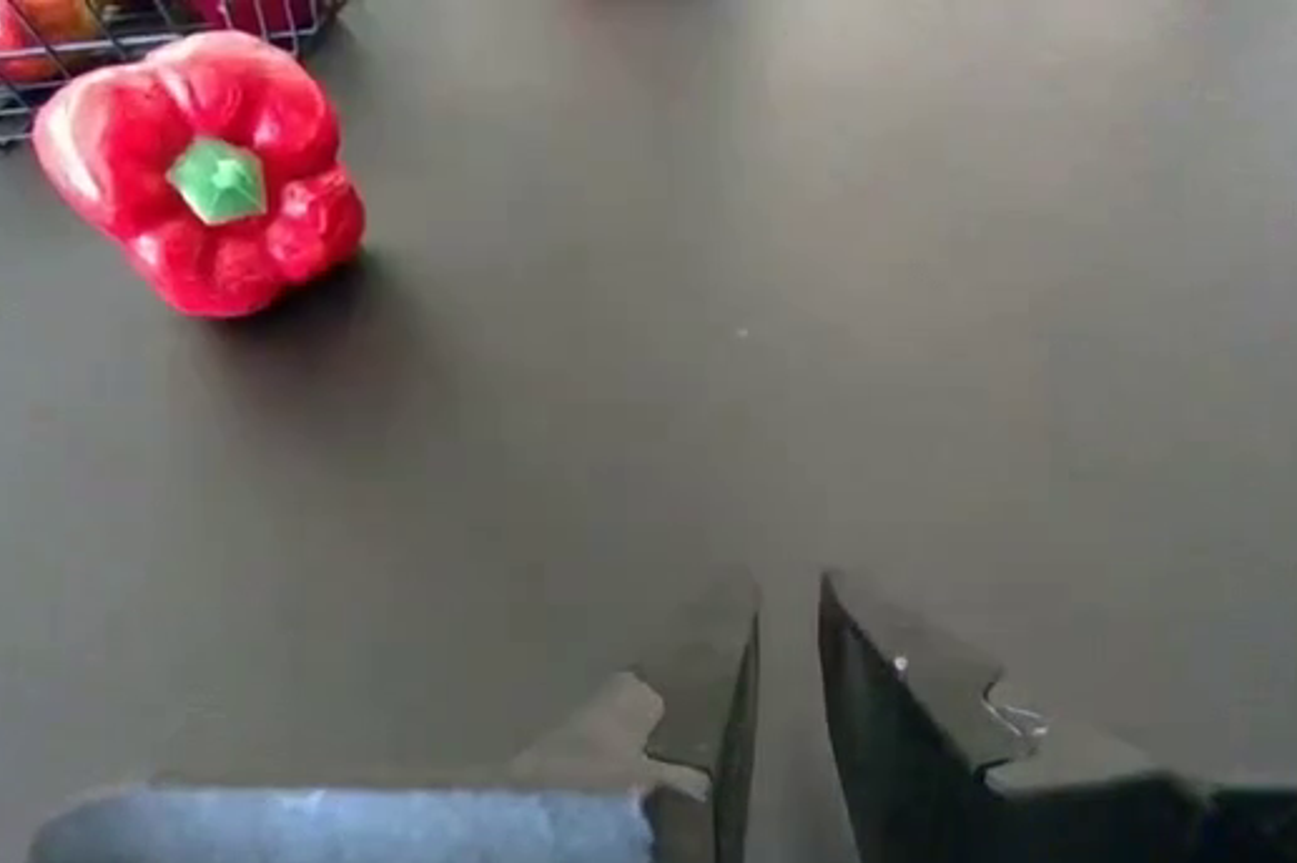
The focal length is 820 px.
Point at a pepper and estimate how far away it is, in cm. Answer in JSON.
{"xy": [209, 171], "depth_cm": 17.6}
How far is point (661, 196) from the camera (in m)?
0.25
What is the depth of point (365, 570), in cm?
15.5
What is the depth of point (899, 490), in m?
0.16
